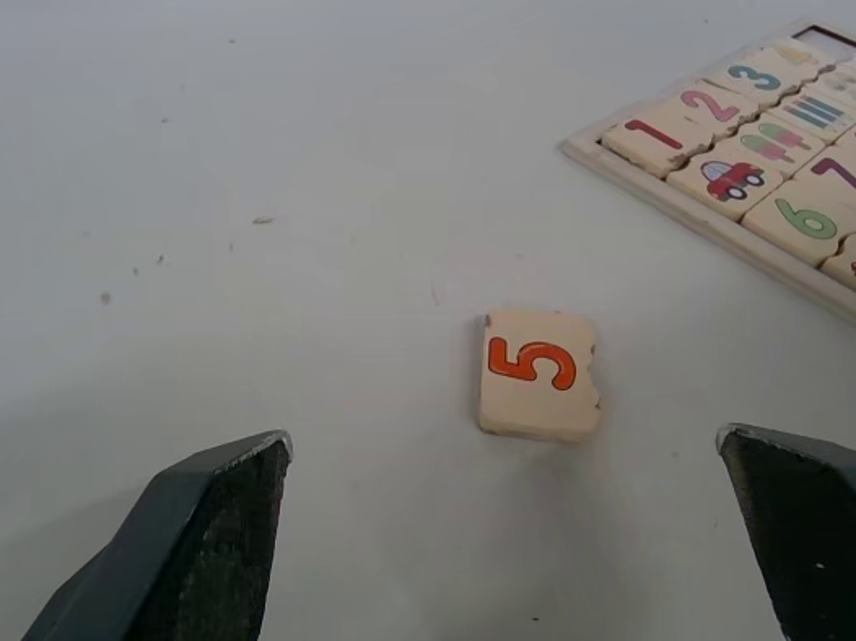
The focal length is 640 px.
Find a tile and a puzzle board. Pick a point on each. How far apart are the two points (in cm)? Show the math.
Tile: pixel (539, 392), depth ≈ 14.4 cm
Puzzle board: pixel (811, 152), depth ≈ 22.5 cm
Difference in the image plane ≈ 13.8 cm
Depth difference = 22.5 − 14.4 = 8.1 cm
Distance = √(difference in the image plane² + depth difference²) = √(13.8² + 8.1²) = 16.0 cm
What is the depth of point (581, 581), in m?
0.122
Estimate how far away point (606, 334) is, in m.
0.165
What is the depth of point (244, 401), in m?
0.138
